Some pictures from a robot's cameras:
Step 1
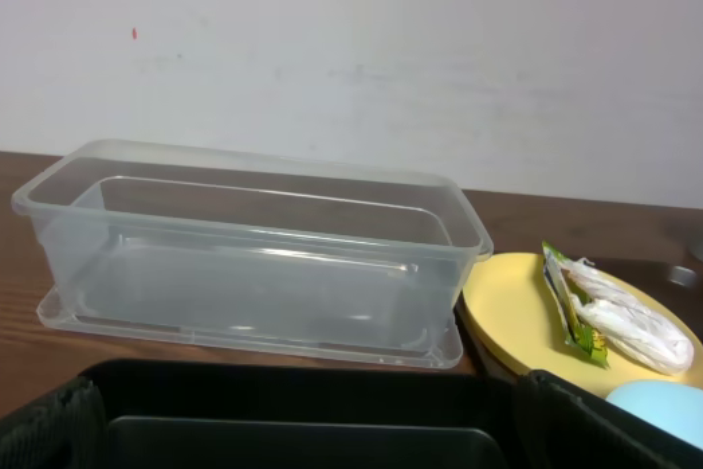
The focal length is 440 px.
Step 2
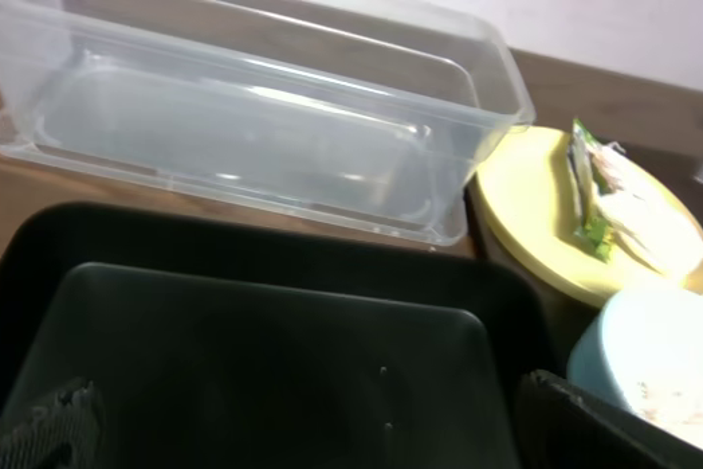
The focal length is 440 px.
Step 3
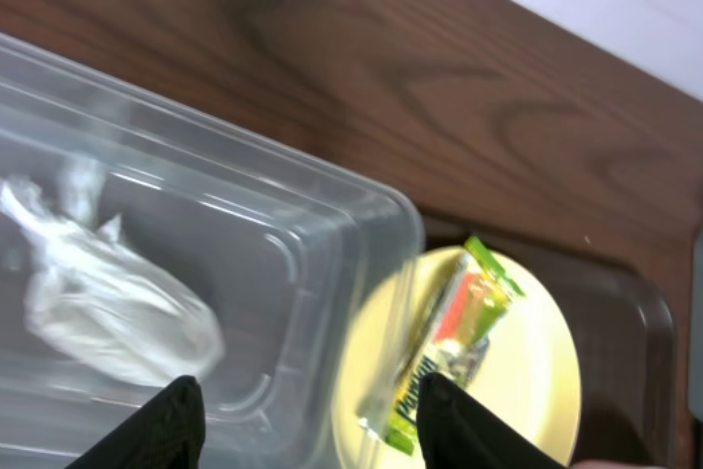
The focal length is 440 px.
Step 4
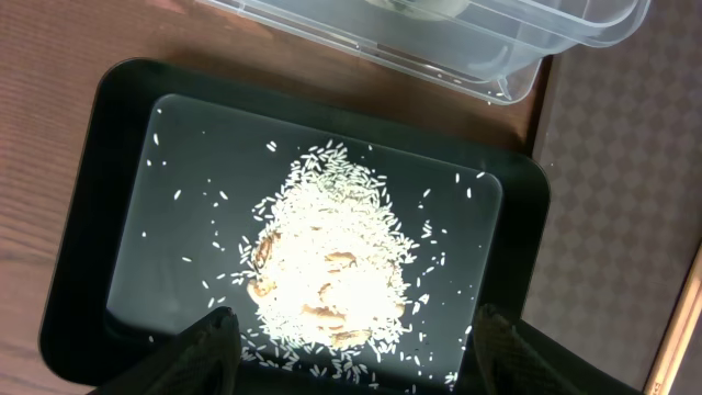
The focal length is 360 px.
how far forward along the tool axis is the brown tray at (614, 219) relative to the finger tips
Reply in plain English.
Along the tool axis, the brown tray at (614, 219) sits beyond the tool tip by 156 millimetres.

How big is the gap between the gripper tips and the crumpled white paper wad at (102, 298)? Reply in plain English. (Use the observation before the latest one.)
The crumpled white paper wad at (102, 298) is located 149 millimetres from the end effector's fingertips.

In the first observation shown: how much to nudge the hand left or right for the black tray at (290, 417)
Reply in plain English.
The side offset from the fingertips to the black tray at (290, 417) works out to 9 millimetres to the left.

